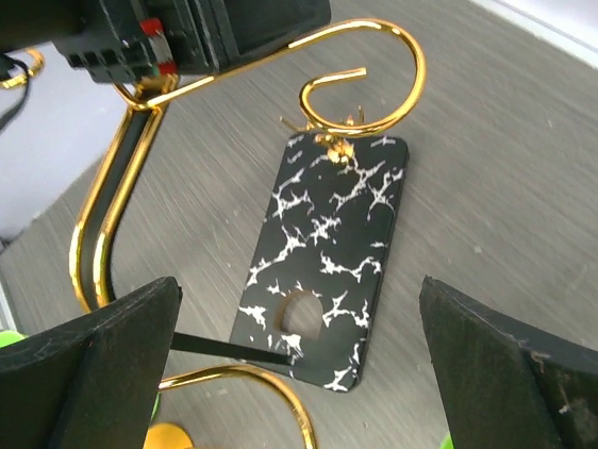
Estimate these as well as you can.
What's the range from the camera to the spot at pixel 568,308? Approx. 34.9 cm
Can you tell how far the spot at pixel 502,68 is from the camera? Approx. 44.4 cm
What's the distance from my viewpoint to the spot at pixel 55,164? Approx. 66.2 cm
